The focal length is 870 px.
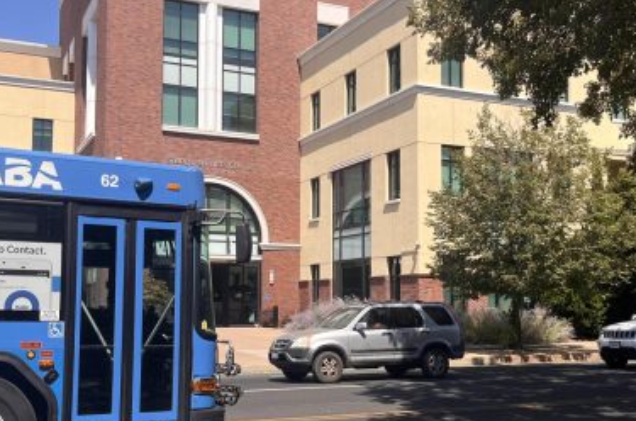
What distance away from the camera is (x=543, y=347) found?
2775 cm

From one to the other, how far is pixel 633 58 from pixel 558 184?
14605 mm

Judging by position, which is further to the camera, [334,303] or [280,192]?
[280,192]

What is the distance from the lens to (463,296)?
2646cm

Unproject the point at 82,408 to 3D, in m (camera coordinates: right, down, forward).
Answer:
(-2.10, 1.76, 7.68)

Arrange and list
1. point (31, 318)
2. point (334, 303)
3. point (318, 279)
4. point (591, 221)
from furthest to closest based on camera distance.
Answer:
point (318, 279), point (334, 303), point (591, 221), point (31, 318)

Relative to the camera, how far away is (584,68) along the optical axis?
1140 centimetres

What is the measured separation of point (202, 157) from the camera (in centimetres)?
4057

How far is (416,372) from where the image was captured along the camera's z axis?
20.5m

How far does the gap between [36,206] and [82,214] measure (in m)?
0.41

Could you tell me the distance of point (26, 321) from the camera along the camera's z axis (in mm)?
7465

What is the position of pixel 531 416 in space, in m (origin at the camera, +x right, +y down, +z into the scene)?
(3.09, 2.98, 12.72)

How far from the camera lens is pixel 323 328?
746 inches

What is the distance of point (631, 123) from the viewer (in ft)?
45.2

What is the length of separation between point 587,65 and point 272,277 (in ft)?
101

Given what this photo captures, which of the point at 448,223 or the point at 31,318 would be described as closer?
the point at 31,318

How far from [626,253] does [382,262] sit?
906cm

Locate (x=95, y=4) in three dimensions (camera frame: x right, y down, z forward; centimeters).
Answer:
(-1112, -1032, 4287)

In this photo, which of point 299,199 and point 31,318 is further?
point 299,199

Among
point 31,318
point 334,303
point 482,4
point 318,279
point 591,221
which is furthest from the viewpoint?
point 318,279

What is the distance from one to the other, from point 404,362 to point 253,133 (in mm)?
24358

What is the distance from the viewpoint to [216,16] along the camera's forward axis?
41095 millimetres

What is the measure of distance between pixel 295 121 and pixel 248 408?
1171 inches
